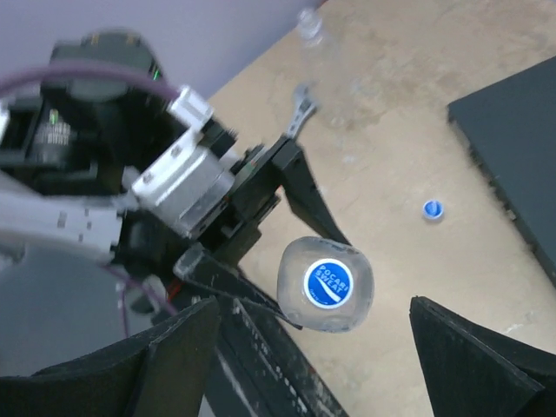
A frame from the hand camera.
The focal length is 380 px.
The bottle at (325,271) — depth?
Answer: I'd estimate 22.0 centimeters.
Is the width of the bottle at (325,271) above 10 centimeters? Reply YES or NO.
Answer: NO.
